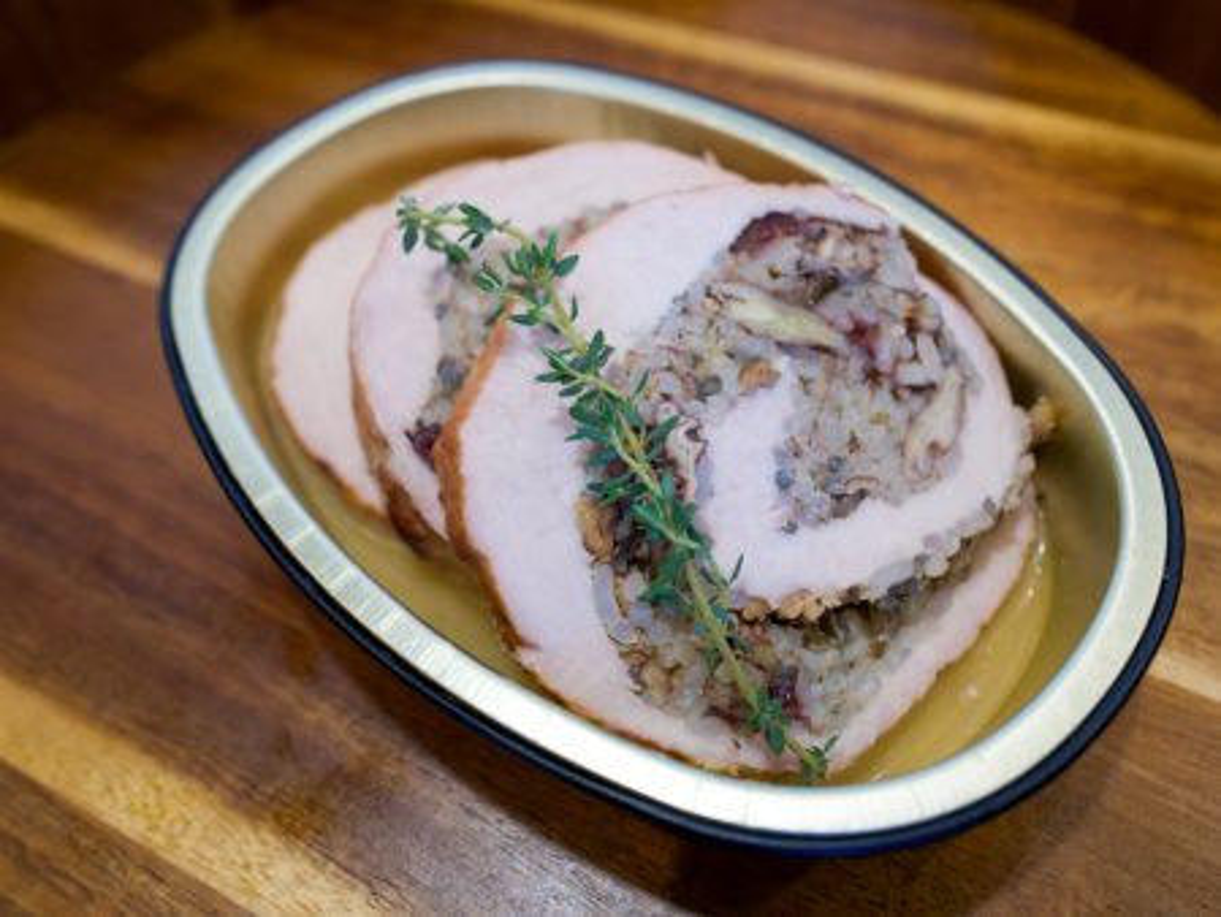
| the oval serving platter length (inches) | 8.5 |
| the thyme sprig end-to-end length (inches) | 4.9 |
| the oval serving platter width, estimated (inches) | 5.5 |
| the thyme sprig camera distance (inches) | 12.7 |
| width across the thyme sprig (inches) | 0.7 |
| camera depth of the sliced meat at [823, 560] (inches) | 13.3 |
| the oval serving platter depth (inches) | 14.6 |
